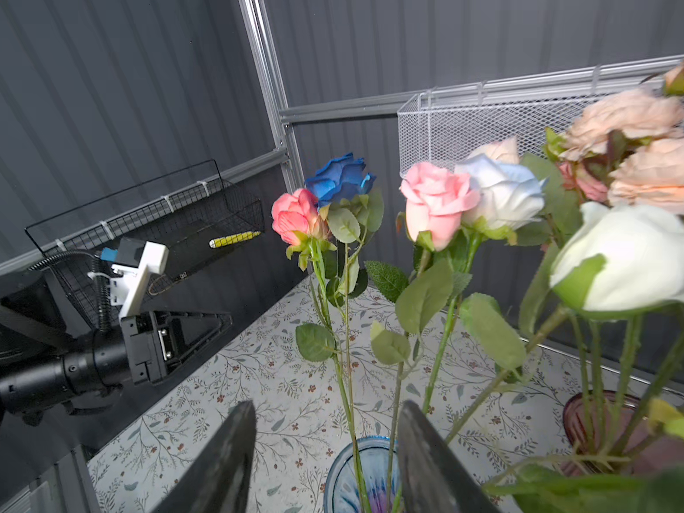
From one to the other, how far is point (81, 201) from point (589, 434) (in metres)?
0.802

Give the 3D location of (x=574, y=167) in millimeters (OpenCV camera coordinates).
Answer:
(225, -82, 296)

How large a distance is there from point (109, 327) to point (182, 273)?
265 millimetres

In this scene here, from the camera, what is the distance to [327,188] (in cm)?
24.8

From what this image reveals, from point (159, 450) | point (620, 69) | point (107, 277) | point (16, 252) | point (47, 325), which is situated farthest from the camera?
point (159, 450)

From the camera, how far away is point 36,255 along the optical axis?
478 mm

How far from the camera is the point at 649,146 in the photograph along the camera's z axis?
0.248 m

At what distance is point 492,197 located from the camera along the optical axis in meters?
0.224

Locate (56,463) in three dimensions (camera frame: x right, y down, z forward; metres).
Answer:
(-0.584, 0.396, 0.573)

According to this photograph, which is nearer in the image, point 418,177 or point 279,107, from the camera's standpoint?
point 418,177

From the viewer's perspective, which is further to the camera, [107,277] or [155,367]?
[107,277]

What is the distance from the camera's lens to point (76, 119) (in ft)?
1.607

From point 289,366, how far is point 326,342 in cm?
45.2

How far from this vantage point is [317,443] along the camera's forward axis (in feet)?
1.745

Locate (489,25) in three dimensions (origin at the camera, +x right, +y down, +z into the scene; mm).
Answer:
(226, -334, 456)

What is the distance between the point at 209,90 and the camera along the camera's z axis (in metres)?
0.661

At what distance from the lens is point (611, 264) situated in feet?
0.491

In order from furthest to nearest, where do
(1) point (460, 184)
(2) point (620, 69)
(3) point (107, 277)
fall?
1. (2) point (620, 69)
2. (3) point (107, 277)
3. (1) point (460, 184)

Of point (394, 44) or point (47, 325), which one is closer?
point (47, 325)

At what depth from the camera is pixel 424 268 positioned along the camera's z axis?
241 millimetres

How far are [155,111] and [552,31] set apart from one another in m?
0.702

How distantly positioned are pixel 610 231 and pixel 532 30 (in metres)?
0.431

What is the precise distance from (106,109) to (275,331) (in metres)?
0.580
